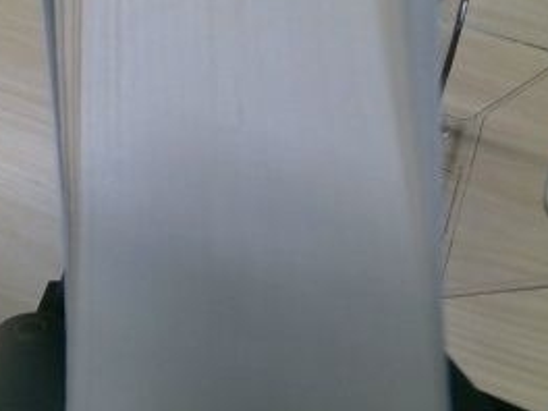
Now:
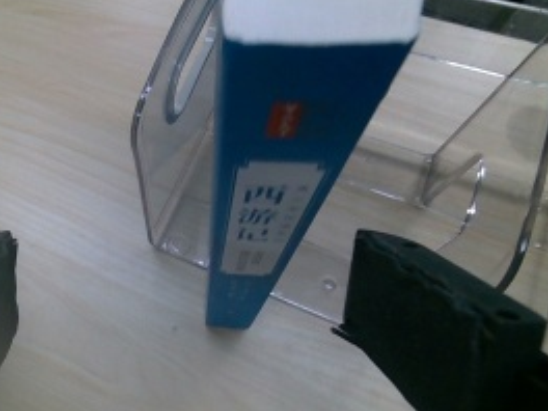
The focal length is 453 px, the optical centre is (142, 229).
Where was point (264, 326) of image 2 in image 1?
hidden
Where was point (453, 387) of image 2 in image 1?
on the gripper
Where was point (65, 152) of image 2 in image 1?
[10, 100]
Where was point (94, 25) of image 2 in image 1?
out of view
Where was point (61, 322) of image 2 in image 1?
[27, 267]
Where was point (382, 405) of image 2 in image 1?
hidden
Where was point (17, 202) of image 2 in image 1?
out of view
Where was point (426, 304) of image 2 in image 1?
on the gripper
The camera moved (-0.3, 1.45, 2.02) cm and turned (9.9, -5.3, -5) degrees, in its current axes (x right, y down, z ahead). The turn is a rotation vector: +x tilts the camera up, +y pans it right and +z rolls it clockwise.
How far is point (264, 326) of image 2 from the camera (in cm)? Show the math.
In image 1: hidden, so can't triangulate
Depth by eye ≈ 28.8 cm
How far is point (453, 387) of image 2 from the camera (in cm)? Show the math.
In image 1: it moves with the camera, so can't triangulate
Depth by eye ≈ 6.9 cm
